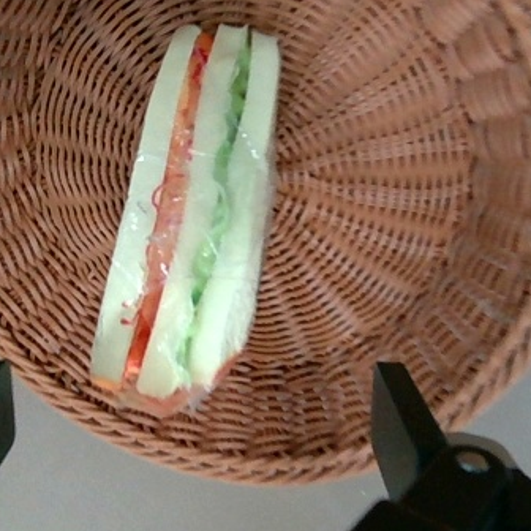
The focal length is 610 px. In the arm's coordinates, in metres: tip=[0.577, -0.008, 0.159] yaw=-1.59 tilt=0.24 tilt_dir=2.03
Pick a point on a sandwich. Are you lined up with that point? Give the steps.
Sandwich: at (193, 214)
Where the gripper would land: (248, 265)
Error right in the picture ≈ -0.021 m
Error up in the picture ≈ 0.018 m
Picture right, in the arm's axes = (cos(yaw), sin(yaw)) = (cos(-1.59), sin(-1.59)) = (-0.019, -1.000)
Picture up, in the arm's axes = (-sin(yaw), cos(yaw)) = (1.000, -0.019)
Move = error right * picture right + error up * picture up = -0.021 * (-0.019, -1.000) + 0.018 * (1.000, -0.019) = (0.018, 0.021) m
New position = tip + move = (0.577, -0.008) + (0.018, 0.021) = (0.595, 0.013) m
Distance to move = sqrt(0.018^2 + 0.021^2) = 0.028 m
Lined up (within 0.02 m)? 0.028 >= 0.02, so no
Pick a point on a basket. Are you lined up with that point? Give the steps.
Basket: at (452, 40)
Where the gripper would land: (248, 265)
Error right in the picture ≈ 0.074 m
Error up in the picture ≈ 0.078 m
Picture right, in the arm's axes = (cos(yaw), sin(yaw)) = (cos(-1.59), sin(-1.59)) = (-0.019, -1.000)
Picture up, in the arm's axes = (-sin(yaw), cos(yaw)) = (1.000, -0.019)
Move = error right * picture right + error up * picture up = 0.074 * (-0.019, -1.000) + 0.078 * (1.000, -0.019) = (0.077, -0.075) m
New position = tip + move = (0.577, -0.008) + (0.077, -0.075) = (0.654, -0.083) m
Distance to move = sqrt(0.077^2 + (-0.075)^2) = 0.107 m
Lined up (within 0.02 m)? 0.107 >= 0.02, so no
